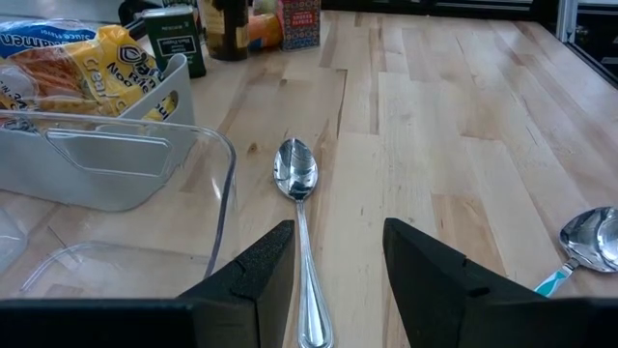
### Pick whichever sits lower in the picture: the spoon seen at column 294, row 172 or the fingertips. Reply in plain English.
The fingertips are lower in the picture.

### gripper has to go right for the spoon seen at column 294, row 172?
No.

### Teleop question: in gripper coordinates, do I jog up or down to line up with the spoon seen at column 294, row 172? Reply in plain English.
It's down.

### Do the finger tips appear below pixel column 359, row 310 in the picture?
No.

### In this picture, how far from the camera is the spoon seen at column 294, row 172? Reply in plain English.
About 26.8 centimetres.

